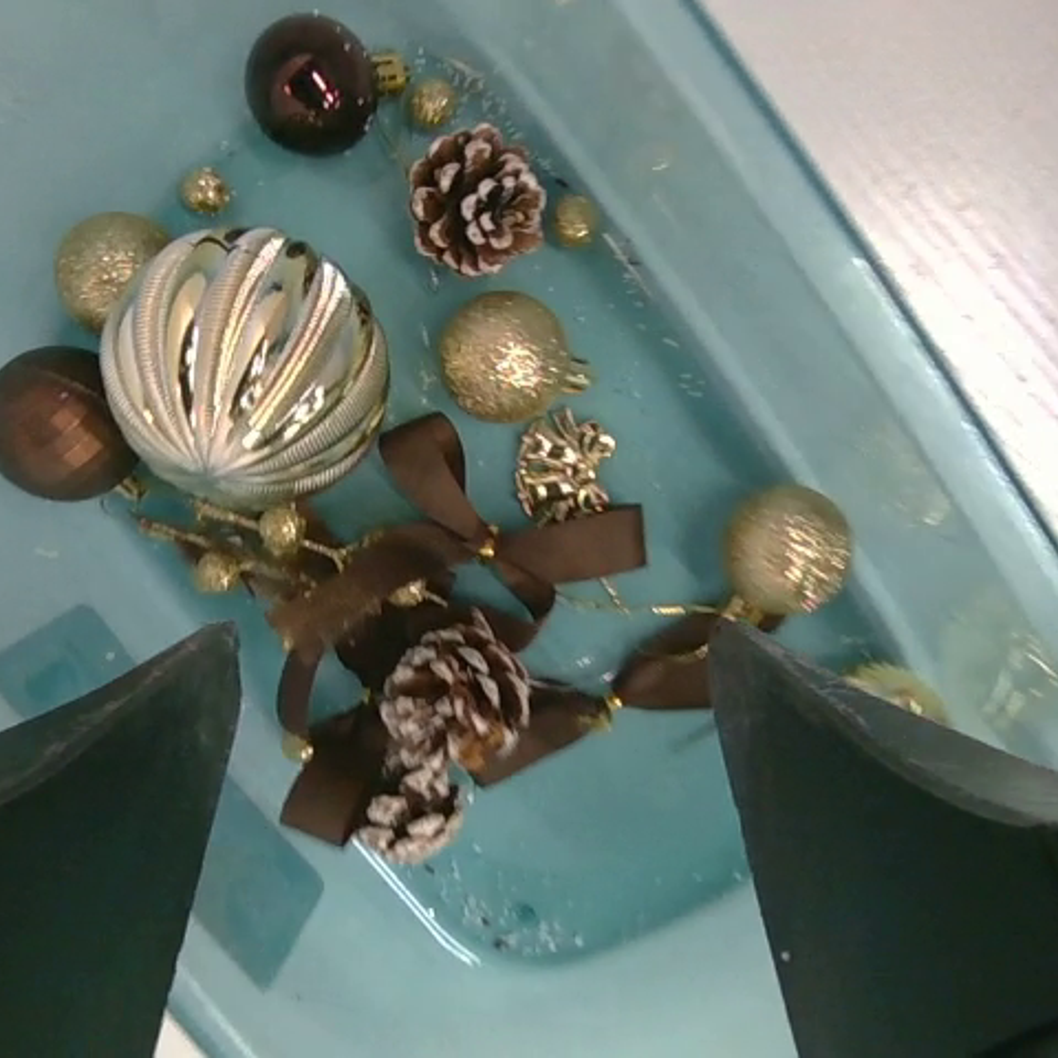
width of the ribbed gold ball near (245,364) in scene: 0.072 meters
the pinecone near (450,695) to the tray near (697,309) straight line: 0.138 meters
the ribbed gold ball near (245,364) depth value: 0.214 meters
